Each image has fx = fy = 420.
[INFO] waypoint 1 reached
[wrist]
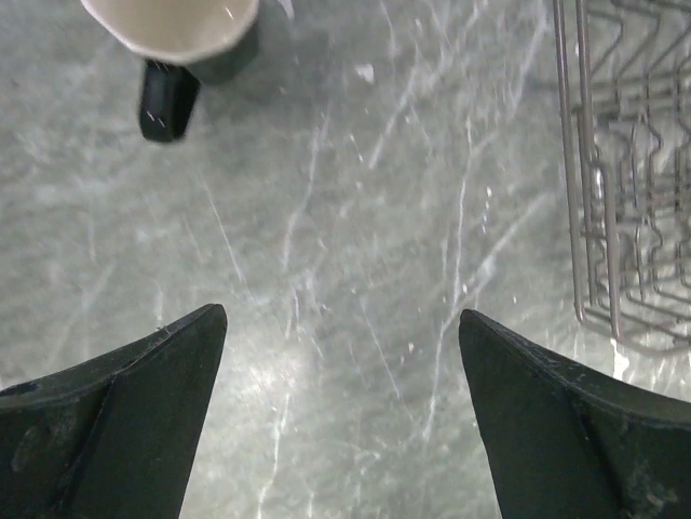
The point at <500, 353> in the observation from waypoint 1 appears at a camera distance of 11.2 centimetres.
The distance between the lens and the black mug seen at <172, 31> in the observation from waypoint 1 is 19.0 centimetres.
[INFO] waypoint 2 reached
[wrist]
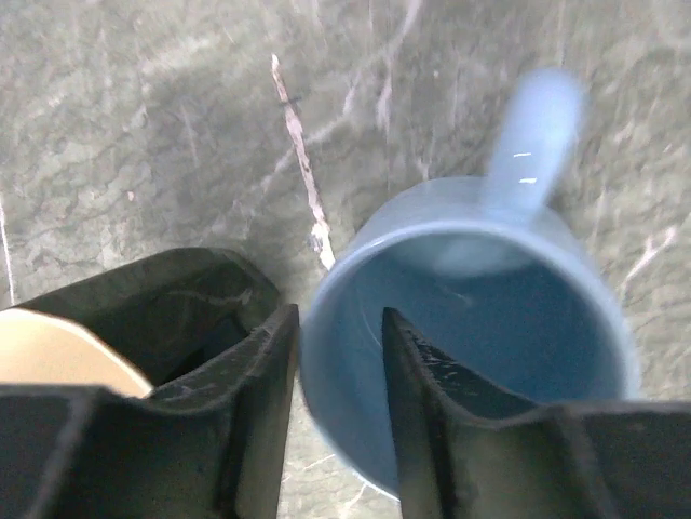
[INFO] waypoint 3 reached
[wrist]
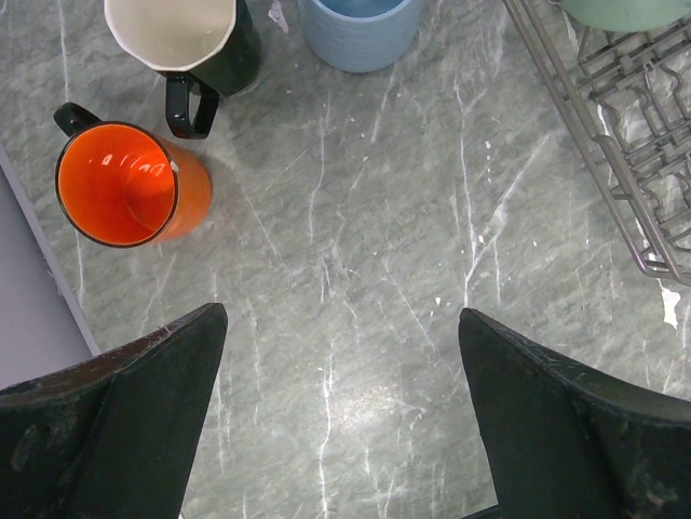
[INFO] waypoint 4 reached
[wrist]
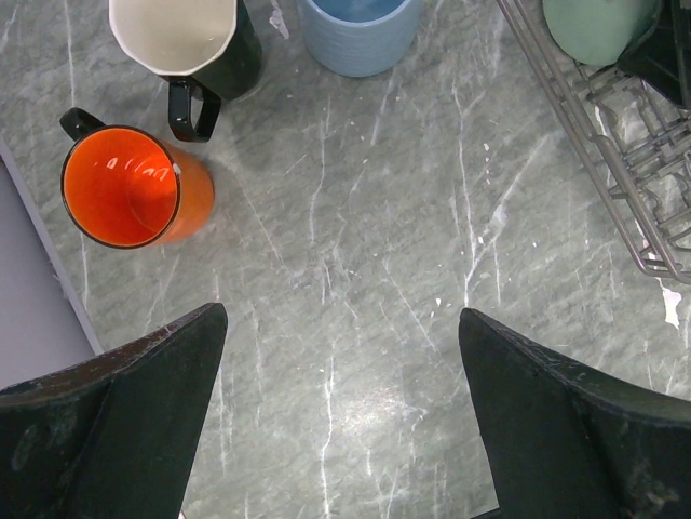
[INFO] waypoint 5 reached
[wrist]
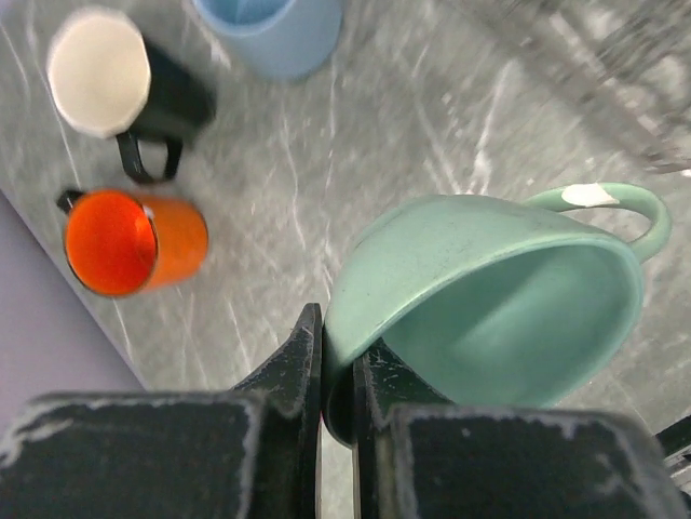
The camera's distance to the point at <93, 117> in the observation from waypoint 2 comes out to 21.4 centimetres.
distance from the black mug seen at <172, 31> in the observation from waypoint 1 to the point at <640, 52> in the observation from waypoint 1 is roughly 35.9 centimetres
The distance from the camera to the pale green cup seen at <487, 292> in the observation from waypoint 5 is 15.6 centimetres.
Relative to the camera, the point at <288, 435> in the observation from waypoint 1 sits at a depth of 36.0 centimetres.
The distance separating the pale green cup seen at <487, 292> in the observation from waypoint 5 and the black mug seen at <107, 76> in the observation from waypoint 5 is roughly 33.9 centimetres.
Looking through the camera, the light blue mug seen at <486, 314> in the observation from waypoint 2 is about 18.4 centimetres away.
